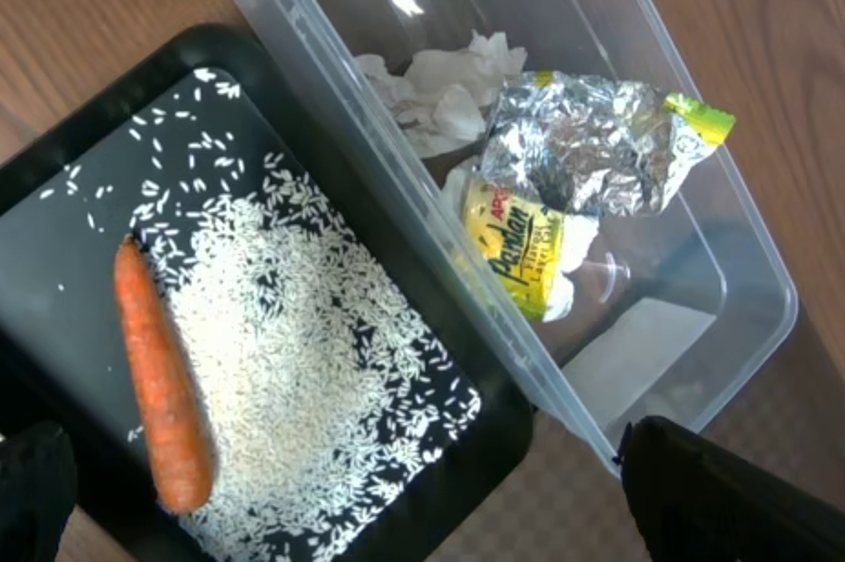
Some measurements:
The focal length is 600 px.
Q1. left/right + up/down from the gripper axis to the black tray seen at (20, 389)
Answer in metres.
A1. 0.150 metres to the left and 0.110 metres down

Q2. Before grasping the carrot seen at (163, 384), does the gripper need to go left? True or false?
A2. True

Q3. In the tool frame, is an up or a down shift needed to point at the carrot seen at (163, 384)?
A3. Down

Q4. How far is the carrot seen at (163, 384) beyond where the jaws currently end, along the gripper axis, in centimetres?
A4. Approx. 14.5 centimetres

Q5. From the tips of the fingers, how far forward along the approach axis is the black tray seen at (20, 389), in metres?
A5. Approx. 0.144 metres

